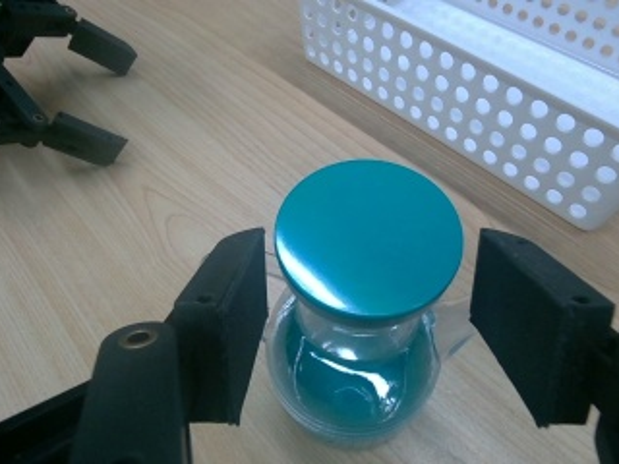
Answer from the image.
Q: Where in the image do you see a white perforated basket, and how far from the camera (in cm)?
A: <544, 107>, 19.5 centimetres
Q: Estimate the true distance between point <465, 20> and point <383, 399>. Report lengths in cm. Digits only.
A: 34.0
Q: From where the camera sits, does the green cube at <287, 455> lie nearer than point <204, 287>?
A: not in the image
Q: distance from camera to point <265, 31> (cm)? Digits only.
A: 35.8
